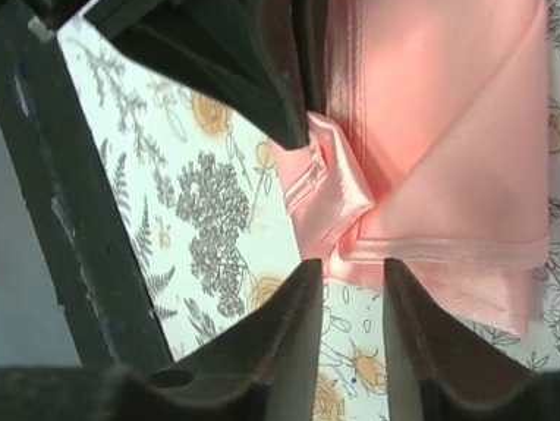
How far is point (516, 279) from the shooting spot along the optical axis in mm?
176

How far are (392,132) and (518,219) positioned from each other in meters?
0.060

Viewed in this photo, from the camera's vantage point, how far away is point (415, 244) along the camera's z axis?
185mm

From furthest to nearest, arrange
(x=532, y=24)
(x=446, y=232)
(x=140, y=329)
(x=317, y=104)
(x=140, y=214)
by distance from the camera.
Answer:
(x=140, y=329)
(x=140, y=214)
(x=317, y=104)
(x=446, y=232)
(x=532, y=24)

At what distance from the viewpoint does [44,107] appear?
0.407m

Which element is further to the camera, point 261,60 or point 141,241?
point 141,241

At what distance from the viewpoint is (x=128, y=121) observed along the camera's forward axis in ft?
1.103

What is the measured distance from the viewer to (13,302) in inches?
21.11

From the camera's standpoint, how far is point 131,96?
1.076ft

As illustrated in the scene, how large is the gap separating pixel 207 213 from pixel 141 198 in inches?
2.38

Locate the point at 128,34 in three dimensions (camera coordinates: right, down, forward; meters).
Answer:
(-0.048, -0.056, 0.189)

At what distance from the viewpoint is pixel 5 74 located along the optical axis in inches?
17.37

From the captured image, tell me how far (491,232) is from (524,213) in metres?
0.011

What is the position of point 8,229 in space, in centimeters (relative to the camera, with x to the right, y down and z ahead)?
(-22.2, 1.5, 50.6)

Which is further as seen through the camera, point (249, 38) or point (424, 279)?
point (424, 279)

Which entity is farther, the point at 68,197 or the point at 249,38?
the point at 68,197

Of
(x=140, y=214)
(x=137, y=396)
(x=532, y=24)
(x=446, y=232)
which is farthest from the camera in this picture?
(x=140, y=214)

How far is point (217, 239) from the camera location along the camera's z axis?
30.1 cm

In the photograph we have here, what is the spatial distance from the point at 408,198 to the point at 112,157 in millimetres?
224

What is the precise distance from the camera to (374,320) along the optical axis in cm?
23.6

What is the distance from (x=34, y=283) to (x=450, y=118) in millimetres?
404

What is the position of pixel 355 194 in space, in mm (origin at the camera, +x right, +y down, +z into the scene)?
(27, -6, 202)
